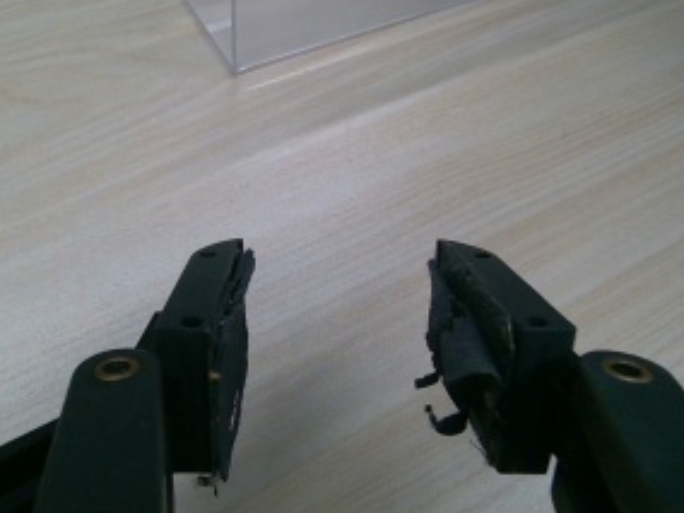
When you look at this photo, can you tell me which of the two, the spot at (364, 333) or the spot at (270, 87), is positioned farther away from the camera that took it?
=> spot at (270, 87)
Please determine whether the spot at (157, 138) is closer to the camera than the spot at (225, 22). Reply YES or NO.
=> YES
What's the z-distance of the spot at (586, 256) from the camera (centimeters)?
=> 17.8
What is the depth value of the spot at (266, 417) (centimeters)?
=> 13.6
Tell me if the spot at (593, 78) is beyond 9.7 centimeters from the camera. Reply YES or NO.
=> YES
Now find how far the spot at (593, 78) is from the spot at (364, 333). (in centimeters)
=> 15.0
